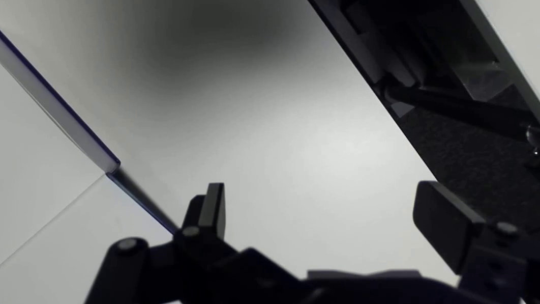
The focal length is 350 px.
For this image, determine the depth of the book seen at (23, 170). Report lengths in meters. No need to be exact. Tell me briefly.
The distance between the lens and the book seen at (23, 170) is 0.38 meters.
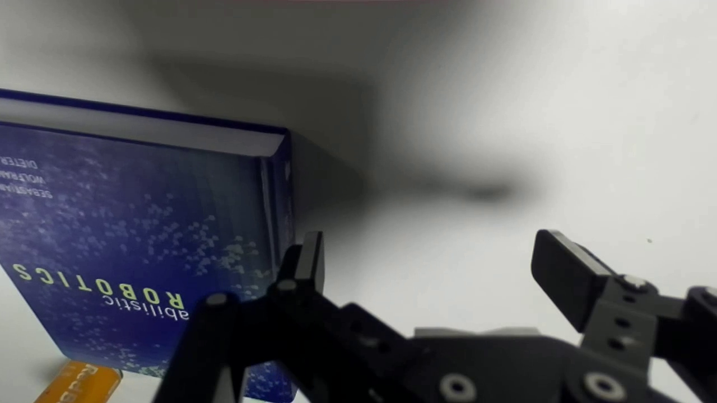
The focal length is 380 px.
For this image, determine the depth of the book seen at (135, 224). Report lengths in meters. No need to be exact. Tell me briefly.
The distance between the lens and the book seen at (135, 224) is 0.22 meters.
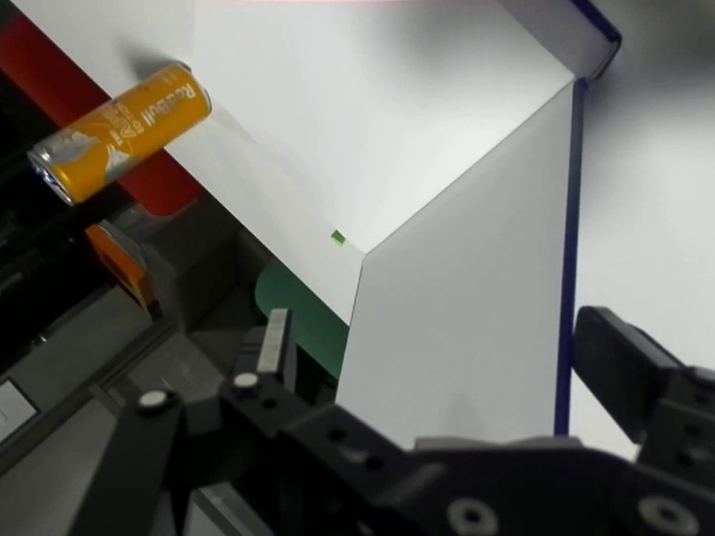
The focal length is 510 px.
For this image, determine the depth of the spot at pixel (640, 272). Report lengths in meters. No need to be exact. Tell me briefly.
The distance between the lens and the spot at pixel (640, 272) is 0.28 meters.
